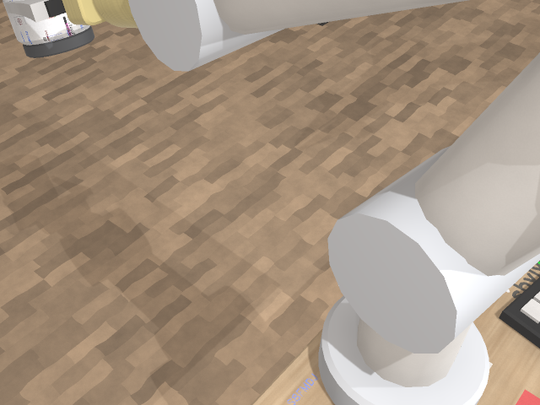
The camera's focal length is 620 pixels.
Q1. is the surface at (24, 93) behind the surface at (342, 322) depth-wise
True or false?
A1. True

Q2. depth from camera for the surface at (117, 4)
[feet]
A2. 1.7 ft

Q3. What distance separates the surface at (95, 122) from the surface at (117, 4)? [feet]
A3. 5.7 ft

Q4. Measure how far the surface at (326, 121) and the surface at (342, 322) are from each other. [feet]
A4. 5.9 ft

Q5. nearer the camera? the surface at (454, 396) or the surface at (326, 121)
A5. The surface at (454, 396)

